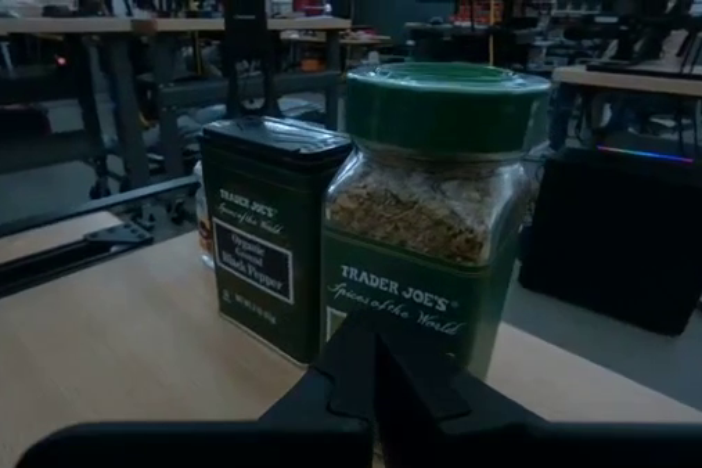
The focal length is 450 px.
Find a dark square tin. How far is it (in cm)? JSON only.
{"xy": [266, 237], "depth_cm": 15.7}
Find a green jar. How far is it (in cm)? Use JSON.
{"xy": [431, 208], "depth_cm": 9.7}
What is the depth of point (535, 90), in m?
0.092
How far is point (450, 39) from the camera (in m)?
2.363
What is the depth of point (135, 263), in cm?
23.6
